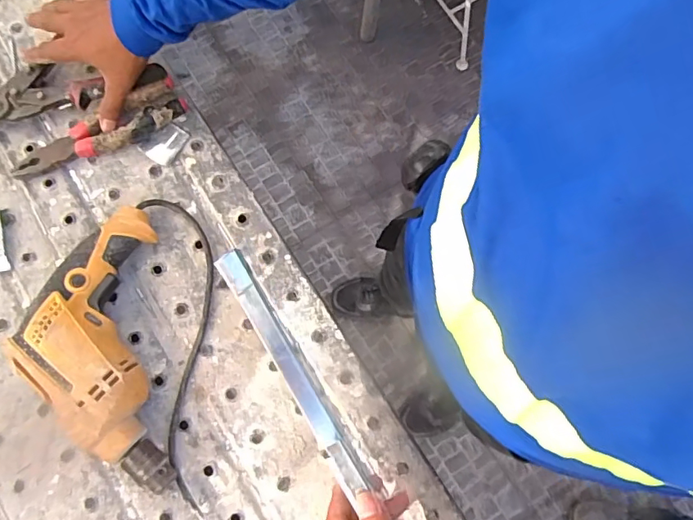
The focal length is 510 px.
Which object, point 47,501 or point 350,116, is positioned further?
point 350,116

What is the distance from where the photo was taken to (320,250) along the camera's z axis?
147.6 cm

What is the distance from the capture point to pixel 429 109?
5.135ft

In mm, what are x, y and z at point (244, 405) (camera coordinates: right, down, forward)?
(-101, 143, 496)

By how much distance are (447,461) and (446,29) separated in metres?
1.27

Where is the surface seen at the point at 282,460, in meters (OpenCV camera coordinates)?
(-0.061, 0.192, 0.484)

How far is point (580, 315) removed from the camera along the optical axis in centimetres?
24.5

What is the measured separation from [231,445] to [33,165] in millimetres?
359

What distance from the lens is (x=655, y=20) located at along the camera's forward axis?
17.7 cm

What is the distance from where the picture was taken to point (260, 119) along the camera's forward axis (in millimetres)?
1533

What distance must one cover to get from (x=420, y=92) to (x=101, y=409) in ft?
4.54

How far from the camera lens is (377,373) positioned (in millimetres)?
1367

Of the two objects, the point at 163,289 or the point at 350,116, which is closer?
the point at 163,289

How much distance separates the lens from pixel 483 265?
0.29 metres

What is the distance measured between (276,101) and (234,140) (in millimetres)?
186

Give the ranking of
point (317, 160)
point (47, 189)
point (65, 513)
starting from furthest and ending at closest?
point (317, 160)
point (47, 189)
point (65, 513)

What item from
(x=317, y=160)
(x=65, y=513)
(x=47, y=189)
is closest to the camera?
(x=65, y=513)

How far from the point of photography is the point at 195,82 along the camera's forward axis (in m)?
1.53

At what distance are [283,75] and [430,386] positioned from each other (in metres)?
1.01

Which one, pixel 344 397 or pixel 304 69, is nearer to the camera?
pixel 344 397

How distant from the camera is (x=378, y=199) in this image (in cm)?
150.3

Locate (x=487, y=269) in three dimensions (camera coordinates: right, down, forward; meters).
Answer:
(0.079, 0.005, 0.292)

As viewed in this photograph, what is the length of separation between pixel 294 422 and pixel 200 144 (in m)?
0.31
